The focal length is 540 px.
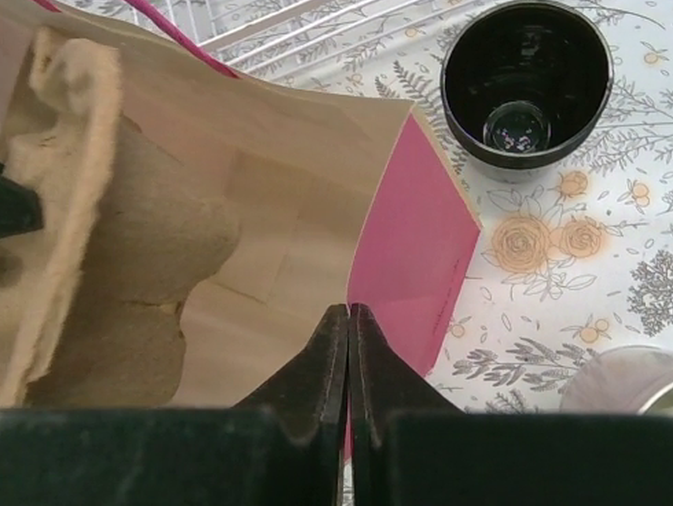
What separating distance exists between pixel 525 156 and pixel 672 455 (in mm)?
268

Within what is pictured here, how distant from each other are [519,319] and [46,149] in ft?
1.03

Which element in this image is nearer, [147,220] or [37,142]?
[147,220]

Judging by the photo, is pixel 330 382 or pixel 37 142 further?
pixel 37 142

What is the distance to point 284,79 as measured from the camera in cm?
45.2

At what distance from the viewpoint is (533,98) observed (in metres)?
0.36

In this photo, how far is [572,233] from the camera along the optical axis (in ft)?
1.24

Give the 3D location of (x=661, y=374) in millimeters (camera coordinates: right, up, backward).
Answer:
(145, -54, -234)

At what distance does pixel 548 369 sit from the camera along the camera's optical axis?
0.37 meters

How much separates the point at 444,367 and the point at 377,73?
23.4 cm

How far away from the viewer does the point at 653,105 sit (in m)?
0.37

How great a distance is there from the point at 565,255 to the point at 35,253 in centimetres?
32.8

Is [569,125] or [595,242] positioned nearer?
[569,125]

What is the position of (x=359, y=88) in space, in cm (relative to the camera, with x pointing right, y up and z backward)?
(1.8, 13.2, -43.2)

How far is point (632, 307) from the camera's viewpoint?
0.36 metres

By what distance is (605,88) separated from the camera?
0.27 metres

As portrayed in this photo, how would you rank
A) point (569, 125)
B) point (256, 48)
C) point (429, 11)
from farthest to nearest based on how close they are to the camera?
point (256, 48), point (429, 11), point (569, 125)

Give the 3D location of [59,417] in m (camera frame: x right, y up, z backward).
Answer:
(-0.018, -0.010, -0.035)

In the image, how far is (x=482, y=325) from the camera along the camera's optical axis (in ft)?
1.26

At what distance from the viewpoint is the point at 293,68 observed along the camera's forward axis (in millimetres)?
449

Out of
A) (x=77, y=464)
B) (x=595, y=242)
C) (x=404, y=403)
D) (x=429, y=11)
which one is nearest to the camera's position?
(x=77, y=464)

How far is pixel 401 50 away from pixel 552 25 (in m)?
0.15
